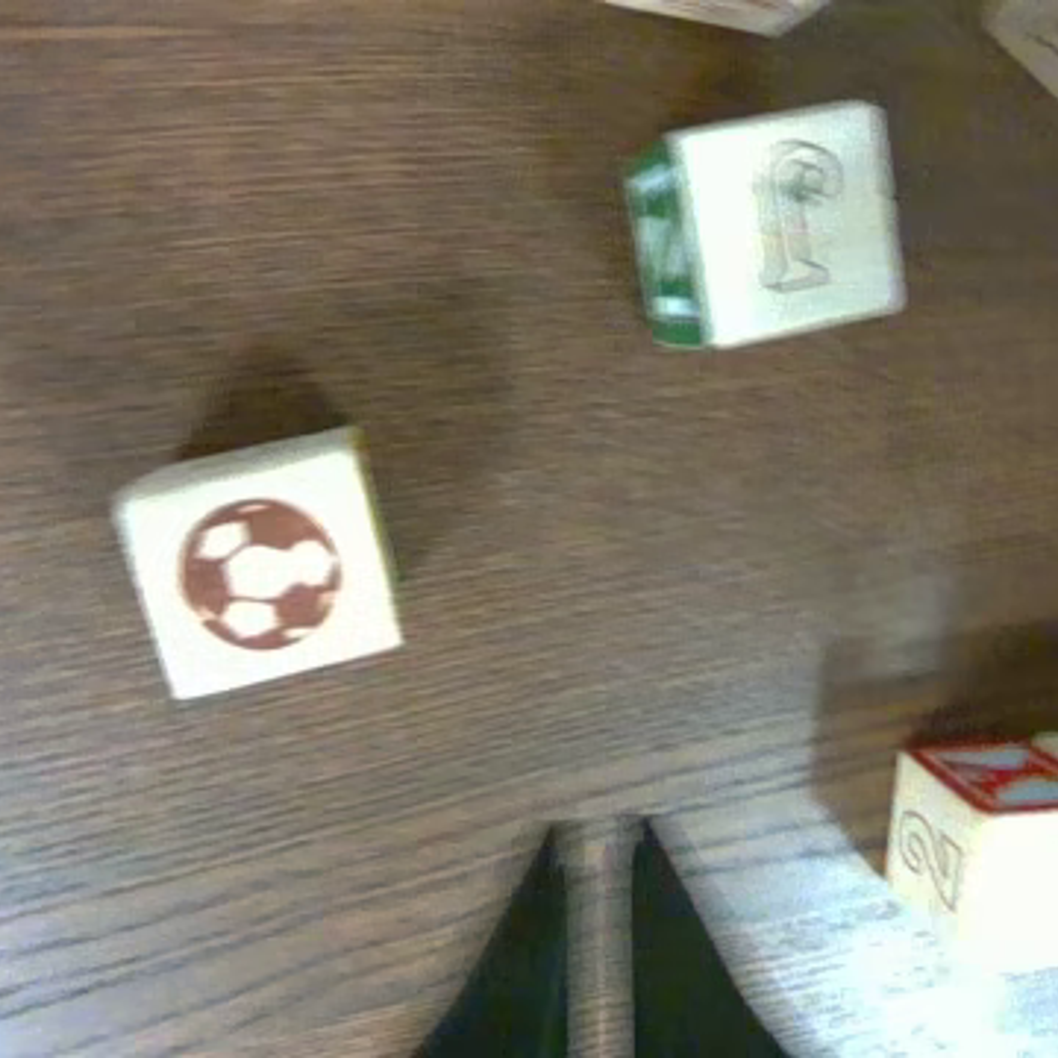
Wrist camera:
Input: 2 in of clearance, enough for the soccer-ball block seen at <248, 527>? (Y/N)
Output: Y
